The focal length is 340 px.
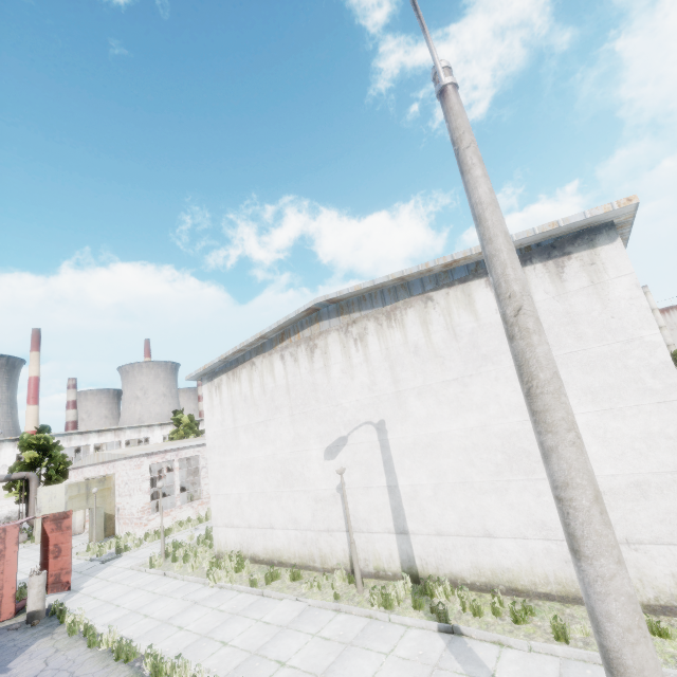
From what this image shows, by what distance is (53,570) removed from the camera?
13.9 meters

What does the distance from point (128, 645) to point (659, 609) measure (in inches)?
462

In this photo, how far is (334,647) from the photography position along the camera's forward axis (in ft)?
24.2

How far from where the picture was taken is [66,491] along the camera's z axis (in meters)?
21.8

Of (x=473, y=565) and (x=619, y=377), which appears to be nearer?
(x=619, y=377)

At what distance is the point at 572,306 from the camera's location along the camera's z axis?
794 centimetres

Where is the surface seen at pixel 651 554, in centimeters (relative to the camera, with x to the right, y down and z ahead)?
(625, 433, 677)

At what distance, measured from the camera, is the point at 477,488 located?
8.77m

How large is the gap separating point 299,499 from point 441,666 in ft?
22.3

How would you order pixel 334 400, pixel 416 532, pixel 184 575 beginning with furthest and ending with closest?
pixel 184 575
pixel 334 400
pixel 416 532

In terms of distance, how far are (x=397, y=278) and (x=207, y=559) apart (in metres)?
13.6

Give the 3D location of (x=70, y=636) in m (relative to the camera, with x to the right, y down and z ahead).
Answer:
(-7.90, 8.77, 9.97)

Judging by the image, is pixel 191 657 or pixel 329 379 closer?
pixel 191 657

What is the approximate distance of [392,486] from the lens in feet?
33.3

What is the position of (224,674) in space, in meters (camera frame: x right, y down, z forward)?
(-2.41, 7.12, 7.18)

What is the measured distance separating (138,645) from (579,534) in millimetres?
10997

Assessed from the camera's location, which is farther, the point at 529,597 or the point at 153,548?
the point at 153,548

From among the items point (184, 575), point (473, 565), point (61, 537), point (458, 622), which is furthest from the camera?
point (61, 537)

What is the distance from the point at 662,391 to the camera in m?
6.90

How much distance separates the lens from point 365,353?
1118cm

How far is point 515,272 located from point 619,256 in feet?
19.4

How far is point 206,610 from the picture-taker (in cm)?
1012

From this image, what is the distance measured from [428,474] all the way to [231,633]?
21.5 ft
